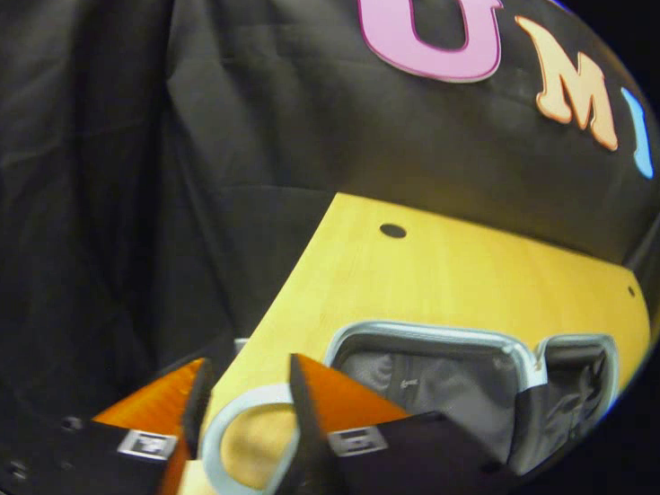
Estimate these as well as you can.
The distance between the camera and the worktop at pixel (435, 269) comes out to 45.6 centimetres.
The distance between the lens and the suitcase at pixel (463, 379) is 23.4 centimetres.
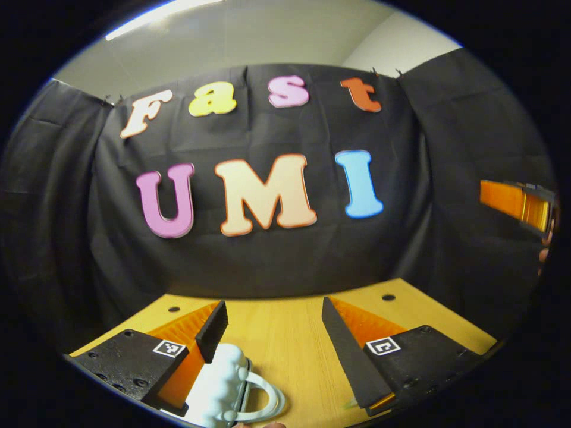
The distance between the camera and the wooden bench at pixel (281, 339) comes out to 41.8 centimetres.
The distance between the lens and point (143, 316) is 46.6 centimetres.
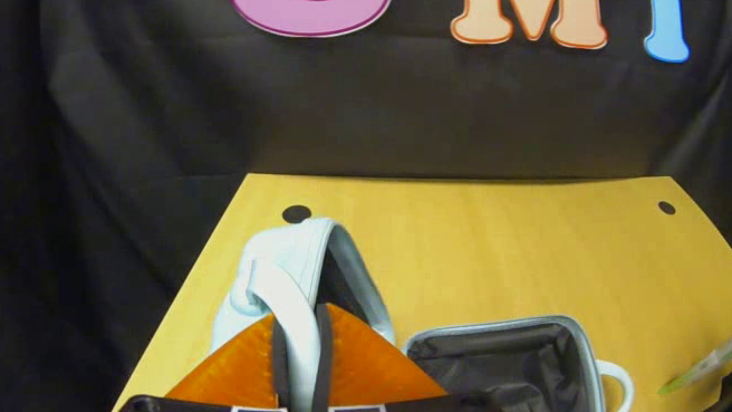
The distance between the camera and point (511, 25) comes out to 49.8 centimetres.
The distance between the lens and the wooden table at pixel (543, 255) is 55.2 centimetres.
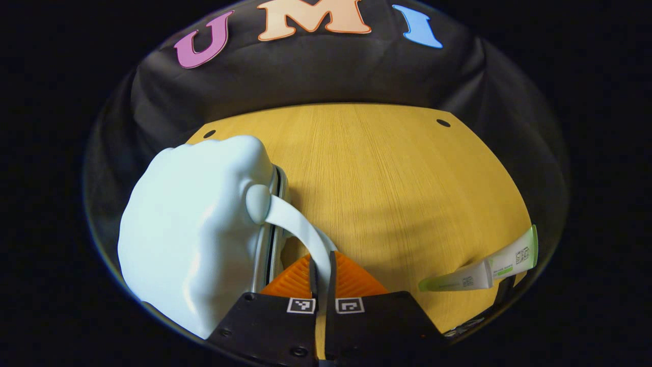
The distance between the camera and the suitcase at pixel (198, 229) comes out to 9.2 centimetres.
The distance between the lens and point (280, 182) is 19.4 centimetres.
